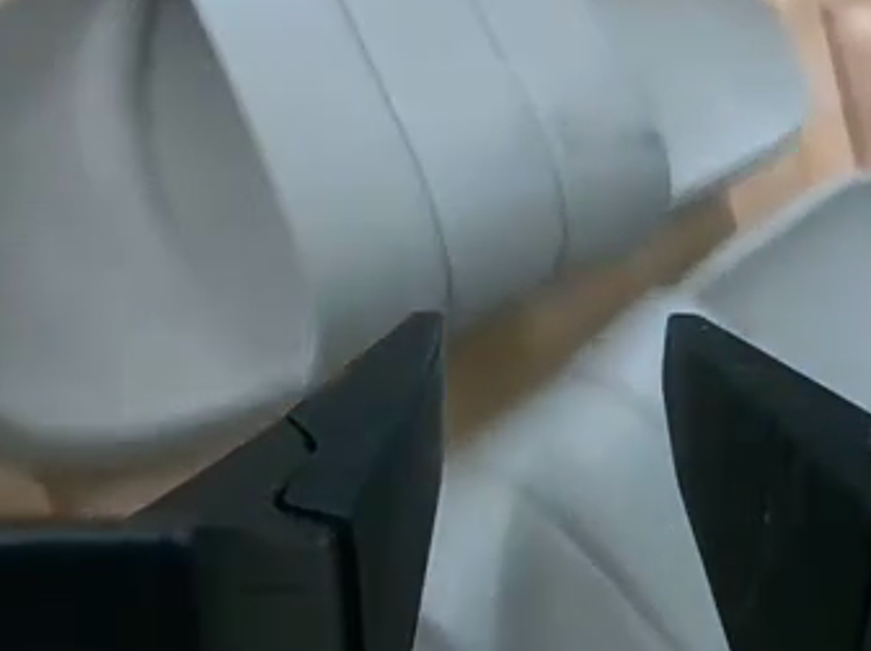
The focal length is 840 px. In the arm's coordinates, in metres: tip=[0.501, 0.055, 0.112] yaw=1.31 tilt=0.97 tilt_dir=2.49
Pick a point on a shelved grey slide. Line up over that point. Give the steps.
Shelved grey slide: at (352, 104)
Spot straight below the gripper: (293, 508)
Gap right in the image ≈ -0.027 m, ignoring height (the point only appears right of the landing spot because of the viewpoint)
Gap up in the image ≈ 0.044 m
Image right, in the arm's axes = (cos(yaw), sin(yaw)) = (cos(1.31), sin(1.31)) = (0.258, 0.966)
Image up, in the arm's axes = (-sin(yaw), cos(yaw)) = (-0.966, 0.258)
Move = gap right × image right + gap up × image up = -0.027 × (0.258, 0.966) + 0.044 × (-0.966, 0.258) = (-0.049, -0.015) m
Goal = tip + move = (0.501, 0.055) + (-0.049, -0.015) = (0.452, 0.040) m
Length of the move = √((-0.049)² + (-0.015)²) = 0.051 m
Lined up already (within 0.02 m)? 0.051 ≥ 0.02, so no
